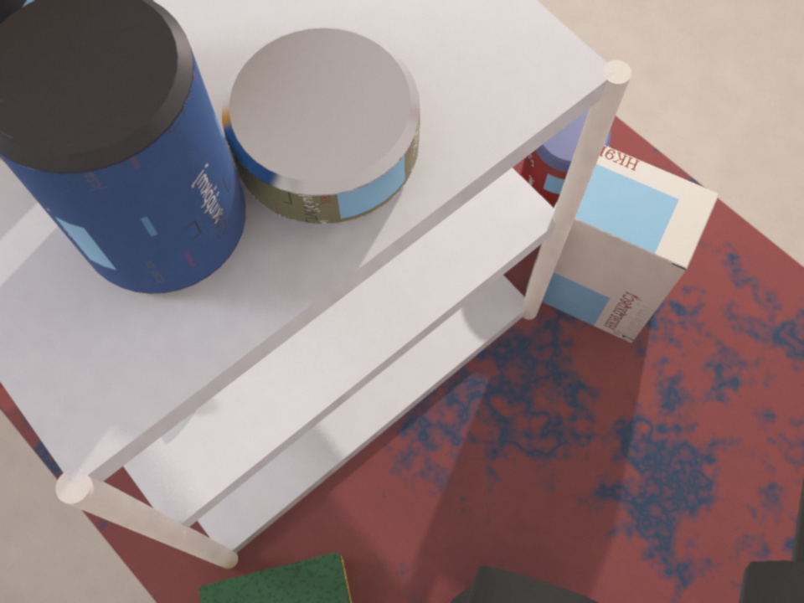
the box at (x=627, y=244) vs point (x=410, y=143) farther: The box at (x=627, y=244)
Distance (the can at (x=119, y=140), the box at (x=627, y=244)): 38.2 cm
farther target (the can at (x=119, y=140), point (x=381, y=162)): Point (x=381, y=162)
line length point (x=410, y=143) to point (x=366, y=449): 35.8 cm
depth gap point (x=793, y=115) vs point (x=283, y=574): 94.3 cm
